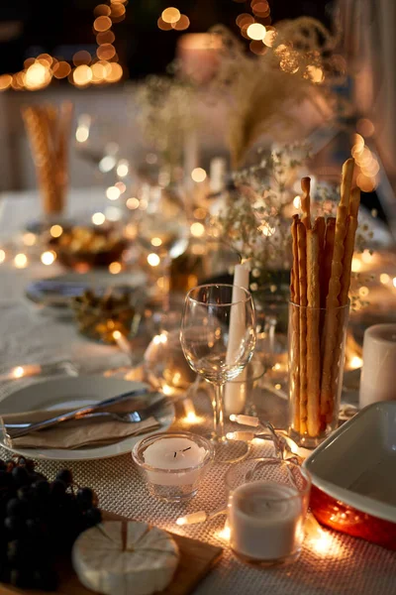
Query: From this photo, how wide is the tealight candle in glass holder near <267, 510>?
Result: 0.073 m.
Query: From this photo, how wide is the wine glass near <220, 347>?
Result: 0.078 m.
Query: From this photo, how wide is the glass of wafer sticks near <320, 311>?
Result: 0.062 m.
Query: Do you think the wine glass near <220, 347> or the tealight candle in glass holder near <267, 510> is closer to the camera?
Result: The tealight candle in glass holder.
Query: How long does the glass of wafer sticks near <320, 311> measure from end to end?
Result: 0.315 m.
